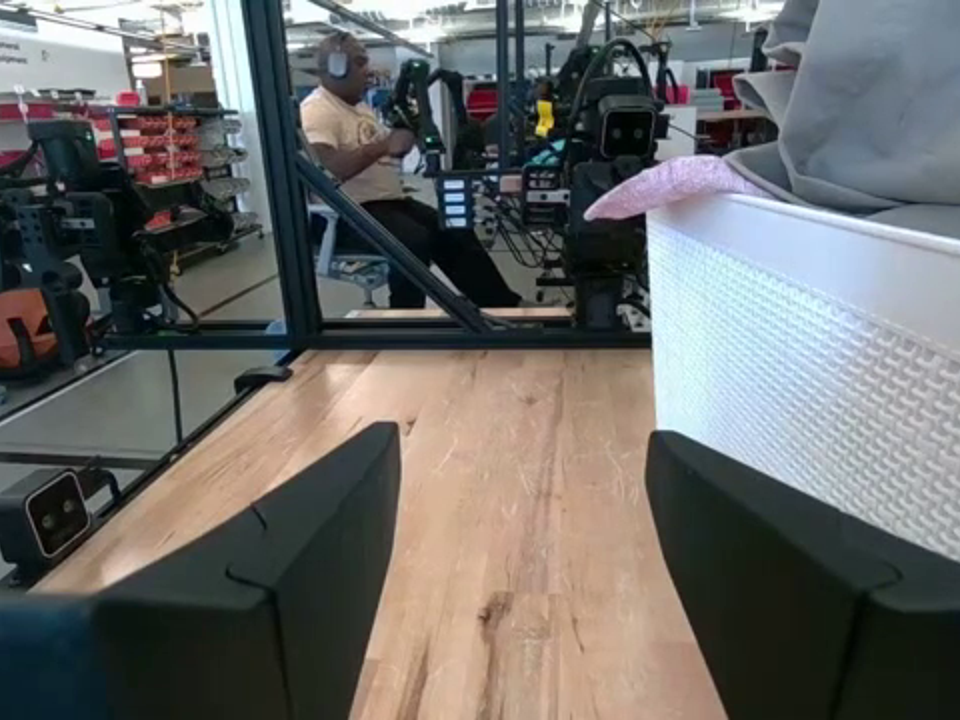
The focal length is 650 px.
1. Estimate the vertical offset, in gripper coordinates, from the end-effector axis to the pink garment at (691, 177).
up: 1.4 inches
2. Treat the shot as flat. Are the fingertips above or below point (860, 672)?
above
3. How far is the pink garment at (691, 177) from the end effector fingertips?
~7.6 inches
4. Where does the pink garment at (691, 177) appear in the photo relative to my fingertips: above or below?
above
